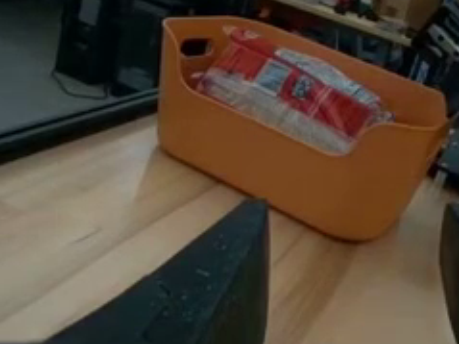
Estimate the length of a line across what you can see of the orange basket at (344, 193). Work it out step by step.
True size: about 25.5 cm
Opposite edges: (161, 75), (422, 178)
Apparent size = sqrt((422 - 161)^2 + (178 - 75)^2) = 281 px
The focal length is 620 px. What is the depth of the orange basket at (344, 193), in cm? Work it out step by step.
Distance from the camera = focal length * true size / apparent size = 620 * 25.5 / 281 = 56.3 cm
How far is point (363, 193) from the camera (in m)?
0.524
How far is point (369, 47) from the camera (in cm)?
320.5
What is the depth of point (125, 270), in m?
0.415
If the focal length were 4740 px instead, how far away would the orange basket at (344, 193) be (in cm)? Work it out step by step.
Distance from the camera = focal length * true size / apparent size = 4740 * 25.5 / 281 = 430.1 cm
